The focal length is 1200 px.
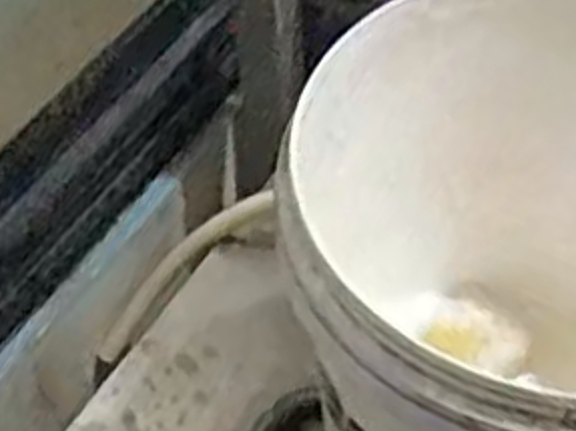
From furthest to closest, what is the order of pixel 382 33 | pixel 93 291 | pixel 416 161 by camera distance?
pixel 93 291
pixel 416 161
pixel 382 33

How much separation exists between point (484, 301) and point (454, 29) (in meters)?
0.257

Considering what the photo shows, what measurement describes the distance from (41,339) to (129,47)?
9.80 inches

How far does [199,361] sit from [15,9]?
1.770 ft

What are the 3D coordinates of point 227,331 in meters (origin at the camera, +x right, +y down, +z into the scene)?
(-0.046, 0.088, 0.917)

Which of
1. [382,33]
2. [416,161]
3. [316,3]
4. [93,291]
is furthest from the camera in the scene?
[93,291]

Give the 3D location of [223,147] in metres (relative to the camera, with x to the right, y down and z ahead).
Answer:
(-0.056, -0.060, 1.059)

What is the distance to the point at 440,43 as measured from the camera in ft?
2.362

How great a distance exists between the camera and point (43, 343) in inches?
39.03

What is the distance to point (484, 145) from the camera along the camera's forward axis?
79.8 cm

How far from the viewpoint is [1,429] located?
3.152 feet

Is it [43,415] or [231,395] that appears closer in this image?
[231,395]

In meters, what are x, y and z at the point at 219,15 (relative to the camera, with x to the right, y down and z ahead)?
(-0.054, -0.158, 0.947)

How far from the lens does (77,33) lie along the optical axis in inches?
50.98

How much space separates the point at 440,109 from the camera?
2.534ft

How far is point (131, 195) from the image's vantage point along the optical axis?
3.373 ft

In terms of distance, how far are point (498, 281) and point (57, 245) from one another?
1.178ft

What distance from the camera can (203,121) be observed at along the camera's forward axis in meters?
1.022

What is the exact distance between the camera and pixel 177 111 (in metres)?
1.010

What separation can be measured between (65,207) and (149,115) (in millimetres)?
102

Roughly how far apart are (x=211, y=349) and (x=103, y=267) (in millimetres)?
160

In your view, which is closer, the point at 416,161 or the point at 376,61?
the point at 376,61

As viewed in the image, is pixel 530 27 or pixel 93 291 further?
pixel 93 291
